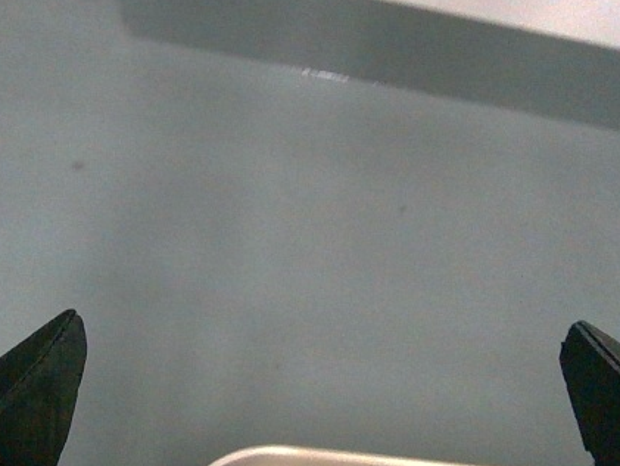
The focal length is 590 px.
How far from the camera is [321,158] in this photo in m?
0.657

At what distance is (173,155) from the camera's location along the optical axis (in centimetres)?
61.9

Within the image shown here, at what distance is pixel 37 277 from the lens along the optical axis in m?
0.510

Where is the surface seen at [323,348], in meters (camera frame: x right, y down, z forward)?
(0.011, 0.103, 0.527)

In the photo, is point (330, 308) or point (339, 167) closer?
point (330, 308)

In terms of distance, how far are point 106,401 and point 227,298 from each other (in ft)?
0.453

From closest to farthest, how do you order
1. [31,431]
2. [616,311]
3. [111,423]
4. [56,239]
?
[31,431], [111,423], [56,239], [616,311]

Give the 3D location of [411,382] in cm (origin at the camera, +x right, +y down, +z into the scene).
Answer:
(8.8, 13.1, 52.5)

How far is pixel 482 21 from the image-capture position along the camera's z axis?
2.117 ft

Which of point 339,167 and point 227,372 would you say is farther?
point 339,167

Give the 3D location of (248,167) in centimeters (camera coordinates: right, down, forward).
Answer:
(-6.7, -7.0, 63.0)

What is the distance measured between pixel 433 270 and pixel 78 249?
1.138 ft

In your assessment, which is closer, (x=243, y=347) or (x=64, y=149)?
(x=243, y=347)

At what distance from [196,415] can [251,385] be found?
0.052 meters

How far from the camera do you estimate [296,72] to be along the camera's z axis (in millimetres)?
731

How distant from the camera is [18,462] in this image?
3.05 inches

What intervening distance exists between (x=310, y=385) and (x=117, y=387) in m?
0.160

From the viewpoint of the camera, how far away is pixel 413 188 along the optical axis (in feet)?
2.164

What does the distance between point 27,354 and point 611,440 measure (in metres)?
0.087

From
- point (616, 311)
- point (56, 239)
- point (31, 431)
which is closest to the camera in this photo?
point (31, 431)

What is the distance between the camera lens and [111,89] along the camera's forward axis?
0.657m

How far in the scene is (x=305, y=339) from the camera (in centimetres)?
52.9

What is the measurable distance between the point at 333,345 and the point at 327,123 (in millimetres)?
280
